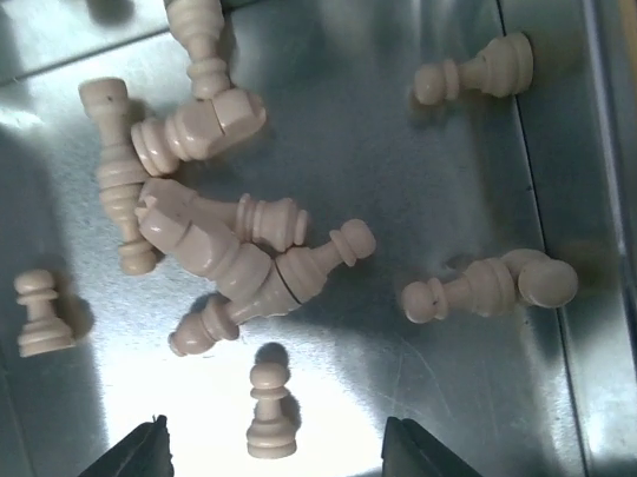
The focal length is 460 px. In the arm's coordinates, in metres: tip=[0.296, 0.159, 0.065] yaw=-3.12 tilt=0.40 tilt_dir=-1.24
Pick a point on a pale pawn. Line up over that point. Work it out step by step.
Pale pawn: at (500, 71)
Going straight down, the gripper lands at: (297, 376)
Gap right in the picture ≈ 0.053 m
Gap up in the picture ≈ 0.086 m
Picture right, in the arm's axes = (cos(yaw), sin(yaw)) = (cos(-3.12), sin(-3.12)) = (-1.000, -0.022)
Picture up, in the arm's axes = (-sin(yaw), cos(yaw)) = (0.022, -1.000)
Move = gap right * picture right + gap up * picture up = 0.053 * (-1.000, -0.022) + 0.086 * (0.022, -1.000) = (-0.051, -0.087) m
Goal = tip + move = (0.296, 0.159) + (-0.051, -0.087) = (0.245, 0.072) m
Length of the move = sqrt((-0.051)^2 + (-0.087)^2) = 0.101 m
Already lined up (within 0.02 m)? 0.101 >= 0.02, so no
